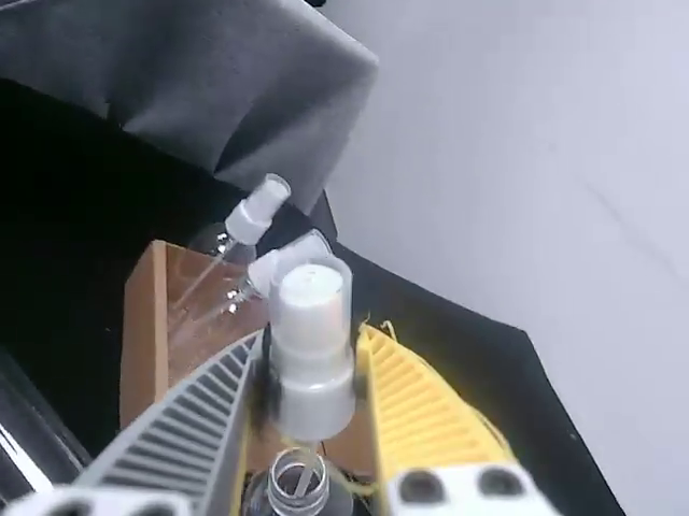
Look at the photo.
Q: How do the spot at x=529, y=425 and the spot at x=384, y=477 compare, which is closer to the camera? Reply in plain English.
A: The spot at x=384, y=477.
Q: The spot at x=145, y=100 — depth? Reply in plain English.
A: 44.2 centimeters from the camera.
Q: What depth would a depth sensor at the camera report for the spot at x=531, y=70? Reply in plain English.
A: 92.9 centimeters.
